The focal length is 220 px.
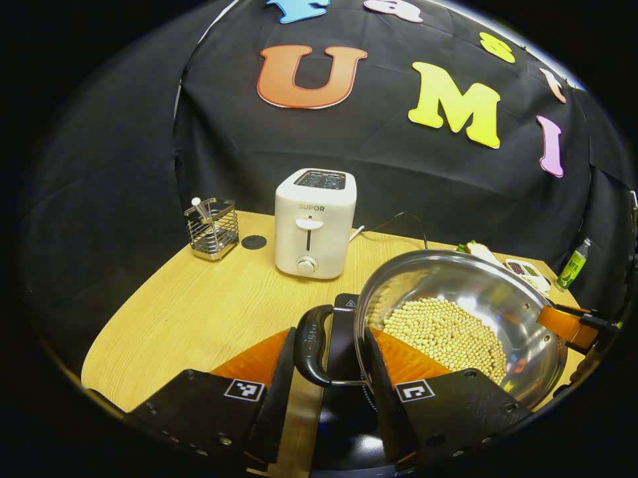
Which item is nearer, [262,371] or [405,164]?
[262,371]

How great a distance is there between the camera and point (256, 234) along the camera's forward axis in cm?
46.5

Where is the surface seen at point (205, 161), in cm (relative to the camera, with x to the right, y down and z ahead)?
(-35.2, -26.7, 54.2)

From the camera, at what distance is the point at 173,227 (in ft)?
1.900

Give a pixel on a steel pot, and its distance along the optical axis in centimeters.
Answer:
(478, 292), 21.3 centimeters

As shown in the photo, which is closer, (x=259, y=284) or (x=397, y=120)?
(x=259, y=284)

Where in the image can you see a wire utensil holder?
(211,228)

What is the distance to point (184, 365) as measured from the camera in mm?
169

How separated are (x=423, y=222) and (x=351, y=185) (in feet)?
1.278

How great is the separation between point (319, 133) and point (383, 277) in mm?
506

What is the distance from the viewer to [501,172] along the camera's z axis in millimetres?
489

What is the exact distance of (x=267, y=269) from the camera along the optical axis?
363mm

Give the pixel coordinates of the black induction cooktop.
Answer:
(345, 431)

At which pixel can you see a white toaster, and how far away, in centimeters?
(315,222), 29.2 centimeters

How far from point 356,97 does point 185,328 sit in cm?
69.4

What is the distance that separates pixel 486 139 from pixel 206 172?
90.9 cm

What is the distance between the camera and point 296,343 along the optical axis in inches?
4.71

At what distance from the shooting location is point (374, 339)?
0.390ft

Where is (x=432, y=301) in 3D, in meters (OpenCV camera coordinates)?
(0.136, 0.085, 0.219)

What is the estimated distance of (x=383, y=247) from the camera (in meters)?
0.493

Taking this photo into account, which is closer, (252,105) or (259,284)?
(259,284)

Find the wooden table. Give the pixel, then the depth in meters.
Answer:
(205, 312), 0.253 meters
